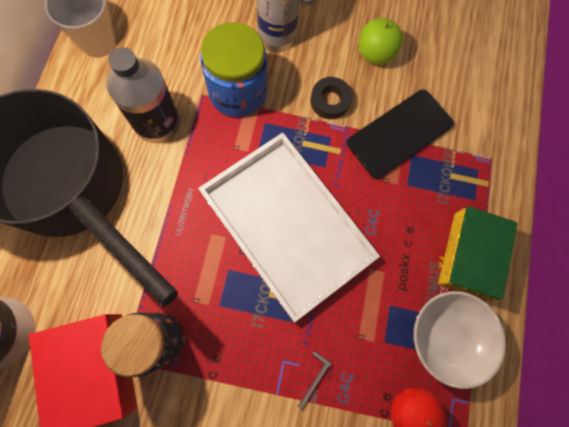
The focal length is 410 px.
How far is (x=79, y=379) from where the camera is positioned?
0.457m

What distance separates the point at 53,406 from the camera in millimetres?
449

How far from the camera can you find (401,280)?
56.1 centimetres

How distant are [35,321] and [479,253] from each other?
58.3cm

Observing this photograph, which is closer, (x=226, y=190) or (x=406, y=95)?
(x=226, y=190)

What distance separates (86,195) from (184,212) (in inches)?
5.06

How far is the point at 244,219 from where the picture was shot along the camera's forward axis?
1.863ft

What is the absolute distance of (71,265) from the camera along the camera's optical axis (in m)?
0.544

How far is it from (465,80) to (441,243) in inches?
10.57

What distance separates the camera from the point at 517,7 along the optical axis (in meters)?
0.683

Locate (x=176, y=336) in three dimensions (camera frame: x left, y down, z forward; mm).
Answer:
(127, 144, 478)

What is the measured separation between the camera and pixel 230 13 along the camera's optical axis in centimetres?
65.3

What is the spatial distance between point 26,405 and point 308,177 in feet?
1.515

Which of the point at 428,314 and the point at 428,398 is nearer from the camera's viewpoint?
the point at 428,398

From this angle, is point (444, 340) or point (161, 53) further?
point (161, 53)

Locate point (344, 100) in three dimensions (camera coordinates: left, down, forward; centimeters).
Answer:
(-8.9, -16.6, 60.3)

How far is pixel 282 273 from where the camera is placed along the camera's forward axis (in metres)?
0.552
